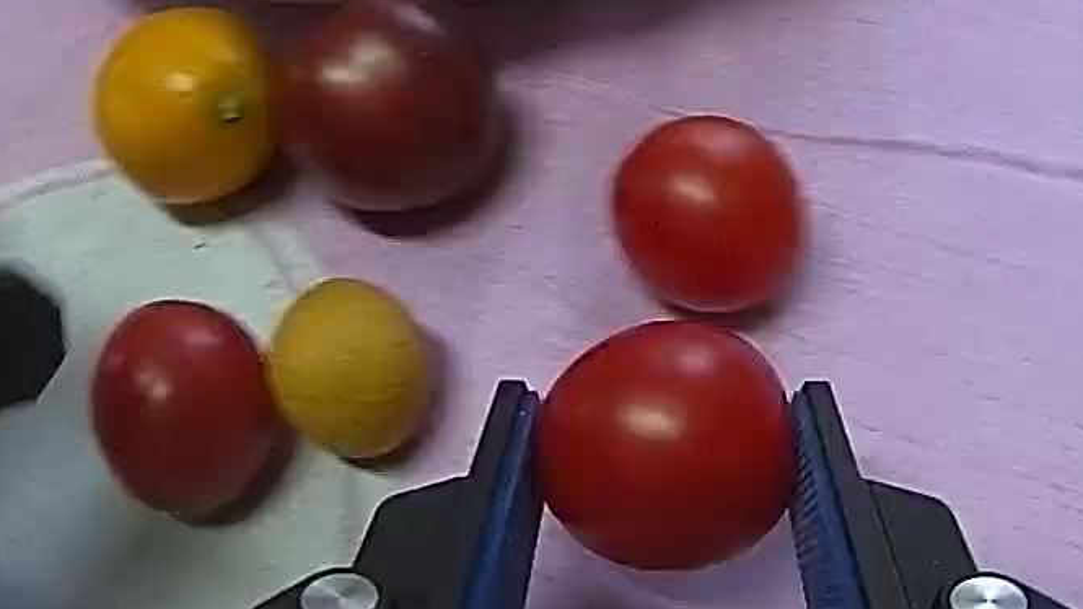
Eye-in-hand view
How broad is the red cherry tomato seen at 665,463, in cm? It measures about 2.9 centimeters.
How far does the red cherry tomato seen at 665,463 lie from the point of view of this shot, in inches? 4.2 inches from the camera.
